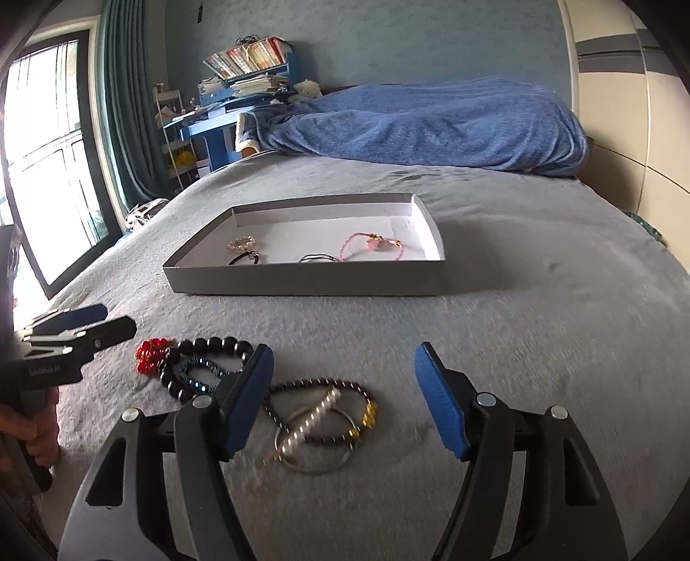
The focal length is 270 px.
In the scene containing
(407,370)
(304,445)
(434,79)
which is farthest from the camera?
(434,79)

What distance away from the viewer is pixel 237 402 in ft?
0.247

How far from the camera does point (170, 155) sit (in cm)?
166.9

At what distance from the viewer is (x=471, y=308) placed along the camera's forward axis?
0.214 meters

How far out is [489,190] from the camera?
0.507 m

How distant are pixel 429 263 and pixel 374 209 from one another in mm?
194

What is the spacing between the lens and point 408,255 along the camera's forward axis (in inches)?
11.37

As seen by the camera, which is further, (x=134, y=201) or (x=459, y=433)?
(x=134, y=201)

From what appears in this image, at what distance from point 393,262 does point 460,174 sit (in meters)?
0.566

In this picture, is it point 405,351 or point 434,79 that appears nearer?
point 405,351

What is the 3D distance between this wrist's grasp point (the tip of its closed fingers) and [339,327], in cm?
8.3

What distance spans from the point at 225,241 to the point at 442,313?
1.040 feet

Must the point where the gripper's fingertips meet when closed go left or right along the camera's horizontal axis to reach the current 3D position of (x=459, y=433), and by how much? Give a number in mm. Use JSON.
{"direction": "right", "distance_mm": 34}

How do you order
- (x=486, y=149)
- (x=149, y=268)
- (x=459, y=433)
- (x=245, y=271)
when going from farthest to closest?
1. (x=486, y=149)
2. (x=149, y=268)
3. (x=245, y=271)
4. (x=459, y=433)

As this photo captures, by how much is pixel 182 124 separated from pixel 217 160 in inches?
18.35

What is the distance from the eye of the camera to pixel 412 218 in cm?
37.0

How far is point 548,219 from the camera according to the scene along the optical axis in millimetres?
374

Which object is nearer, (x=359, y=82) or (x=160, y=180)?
(x=359, y=82)

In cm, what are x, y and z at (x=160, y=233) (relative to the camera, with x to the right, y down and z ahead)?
(-37.1, -10.2, 44.3)

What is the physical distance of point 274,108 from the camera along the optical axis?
3.343ft

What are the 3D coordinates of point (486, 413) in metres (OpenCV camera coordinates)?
(0.044, 0.040, 0.065)

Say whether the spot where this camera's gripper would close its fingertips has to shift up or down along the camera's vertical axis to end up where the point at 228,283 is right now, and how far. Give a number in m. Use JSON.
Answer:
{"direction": "up", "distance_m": 0.037}

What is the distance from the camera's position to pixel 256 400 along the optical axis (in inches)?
3.49

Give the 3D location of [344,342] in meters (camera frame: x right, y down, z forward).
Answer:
(0.002, 0.045, 0.199)

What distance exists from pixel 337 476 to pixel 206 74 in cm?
240.7

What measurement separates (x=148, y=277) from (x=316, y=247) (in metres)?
0.254

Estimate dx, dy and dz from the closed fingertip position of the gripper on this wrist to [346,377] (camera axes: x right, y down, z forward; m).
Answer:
(0.002, 0.028, 0.043)
